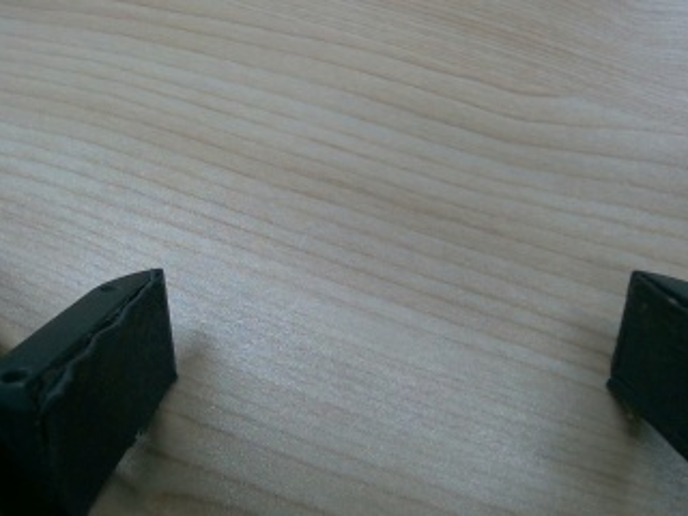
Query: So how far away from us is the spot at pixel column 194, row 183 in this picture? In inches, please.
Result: Roughly 4.6 in.
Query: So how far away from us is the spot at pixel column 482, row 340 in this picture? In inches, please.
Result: Roughly 3.9 in.
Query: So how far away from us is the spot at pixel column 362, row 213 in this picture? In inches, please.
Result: Roughly 4.4 in.
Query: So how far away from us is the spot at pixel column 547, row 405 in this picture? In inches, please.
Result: Roughly 3.6 in.
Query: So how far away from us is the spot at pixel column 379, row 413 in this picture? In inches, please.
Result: Roughly 3.6 in.
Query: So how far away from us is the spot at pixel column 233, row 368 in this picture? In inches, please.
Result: Roughly 3.8 in.
